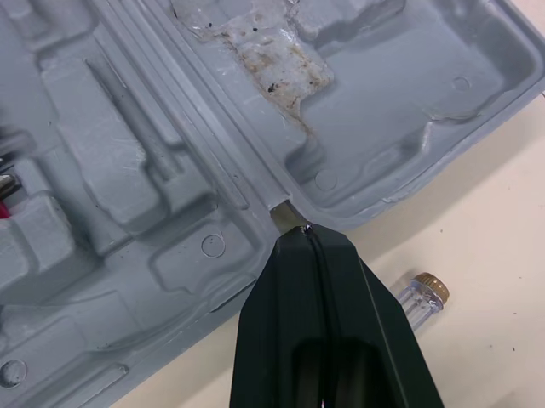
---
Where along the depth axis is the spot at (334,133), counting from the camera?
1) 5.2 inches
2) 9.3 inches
1
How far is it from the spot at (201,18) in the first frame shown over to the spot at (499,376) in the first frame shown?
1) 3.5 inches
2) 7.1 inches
2
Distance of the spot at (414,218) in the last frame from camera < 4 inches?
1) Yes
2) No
2
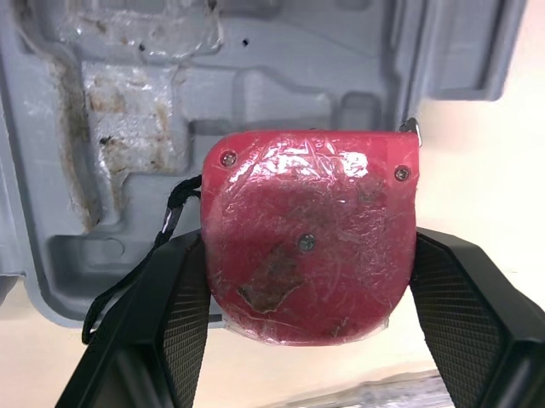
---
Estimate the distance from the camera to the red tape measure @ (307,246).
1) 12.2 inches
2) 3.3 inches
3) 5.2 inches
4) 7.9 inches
2
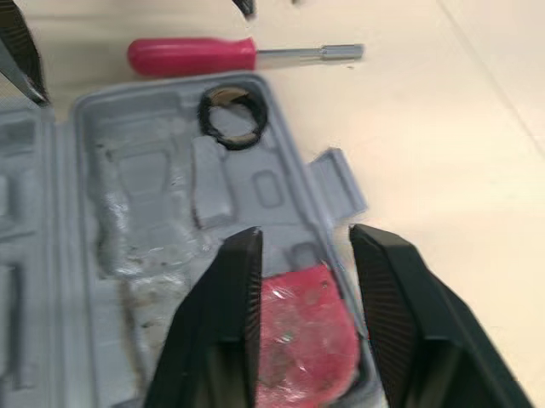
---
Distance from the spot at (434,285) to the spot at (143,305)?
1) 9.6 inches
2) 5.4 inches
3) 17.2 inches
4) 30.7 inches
2
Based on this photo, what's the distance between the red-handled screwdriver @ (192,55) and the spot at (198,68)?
0.4 inches
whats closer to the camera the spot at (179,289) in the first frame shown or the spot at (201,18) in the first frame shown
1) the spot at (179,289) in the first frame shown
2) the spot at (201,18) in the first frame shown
1
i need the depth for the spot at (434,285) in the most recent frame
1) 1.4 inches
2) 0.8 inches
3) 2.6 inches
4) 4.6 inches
3
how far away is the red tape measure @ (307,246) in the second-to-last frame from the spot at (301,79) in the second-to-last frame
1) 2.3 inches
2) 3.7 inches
1
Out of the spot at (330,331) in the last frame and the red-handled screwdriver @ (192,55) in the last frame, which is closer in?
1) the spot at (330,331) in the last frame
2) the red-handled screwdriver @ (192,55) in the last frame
1
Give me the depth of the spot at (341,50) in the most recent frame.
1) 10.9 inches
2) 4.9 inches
1
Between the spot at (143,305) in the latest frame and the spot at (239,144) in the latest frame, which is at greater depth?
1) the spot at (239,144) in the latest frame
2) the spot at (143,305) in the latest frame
1
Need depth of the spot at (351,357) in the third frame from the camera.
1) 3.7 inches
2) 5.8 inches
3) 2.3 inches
2
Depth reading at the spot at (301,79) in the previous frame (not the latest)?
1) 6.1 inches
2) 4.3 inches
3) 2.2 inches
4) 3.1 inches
2
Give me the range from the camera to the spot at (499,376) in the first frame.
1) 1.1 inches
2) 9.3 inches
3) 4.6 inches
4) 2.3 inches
3
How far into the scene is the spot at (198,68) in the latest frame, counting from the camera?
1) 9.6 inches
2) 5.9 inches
1
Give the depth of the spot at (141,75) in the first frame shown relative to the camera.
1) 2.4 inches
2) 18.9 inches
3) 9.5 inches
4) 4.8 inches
4
